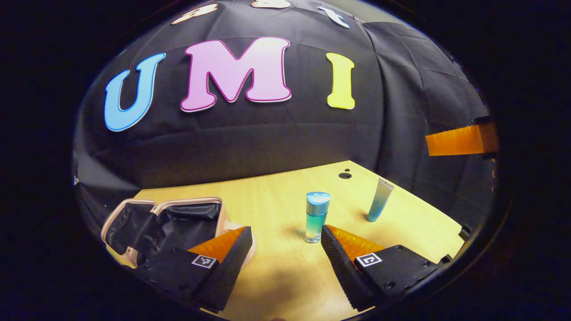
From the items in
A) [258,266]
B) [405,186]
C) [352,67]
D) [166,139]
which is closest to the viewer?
[258,266]

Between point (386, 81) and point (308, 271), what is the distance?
3.158 ft

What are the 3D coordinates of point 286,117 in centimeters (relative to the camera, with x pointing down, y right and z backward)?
(-18.5, -0.7, -48.7)

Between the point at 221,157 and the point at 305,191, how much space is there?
0.334m

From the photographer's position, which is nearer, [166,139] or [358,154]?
[166,139]

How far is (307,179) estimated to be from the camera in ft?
1.859

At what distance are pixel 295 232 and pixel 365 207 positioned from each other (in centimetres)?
22.2

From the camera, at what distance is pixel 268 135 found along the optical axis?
50.3 cm

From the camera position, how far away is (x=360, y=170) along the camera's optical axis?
61.4cm

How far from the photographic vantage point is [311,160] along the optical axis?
632 millimetres

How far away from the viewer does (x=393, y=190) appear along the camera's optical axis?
42.8 centimetres

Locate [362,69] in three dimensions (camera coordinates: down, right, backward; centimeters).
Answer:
(-51.5, 35.7, -47.5)

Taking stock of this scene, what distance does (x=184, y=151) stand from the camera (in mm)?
418

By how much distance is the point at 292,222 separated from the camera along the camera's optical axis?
0.348 m

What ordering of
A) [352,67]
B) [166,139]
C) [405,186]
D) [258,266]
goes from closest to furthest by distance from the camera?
[258,266] → [166,139] → [352,67] → [405,186]

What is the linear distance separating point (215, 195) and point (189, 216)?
16.2cm

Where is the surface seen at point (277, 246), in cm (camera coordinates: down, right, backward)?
(20.8, -2.5, -27.2)

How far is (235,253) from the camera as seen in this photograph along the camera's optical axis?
0.083 m

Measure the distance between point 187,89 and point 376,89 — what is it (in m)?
0.822

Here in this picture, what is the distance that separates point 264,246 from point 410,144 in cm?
82.6

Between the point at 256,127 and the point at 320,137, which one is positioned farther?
the point at 320,137

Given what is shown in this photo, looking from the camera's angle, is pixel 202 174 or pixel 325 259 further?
pixel 202 174

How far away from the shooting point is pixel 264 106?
17.27 inches
